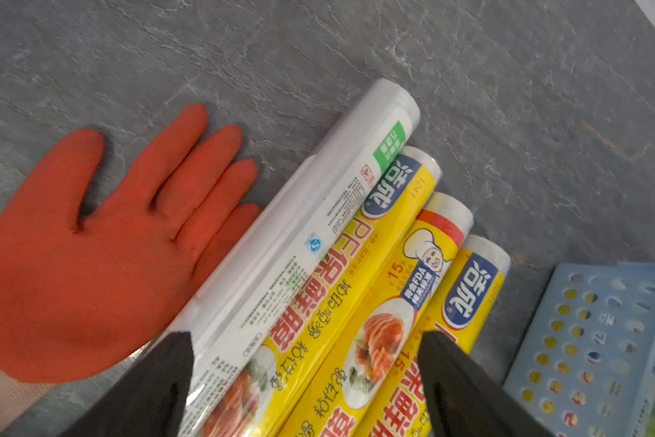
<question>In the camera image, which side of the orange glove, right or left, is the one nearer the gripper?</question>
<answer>Right</answer>
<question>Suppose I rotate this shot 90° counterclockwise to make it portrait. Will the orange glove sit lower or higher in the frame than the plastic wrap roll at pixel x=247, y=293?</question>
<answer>Lower</answer>
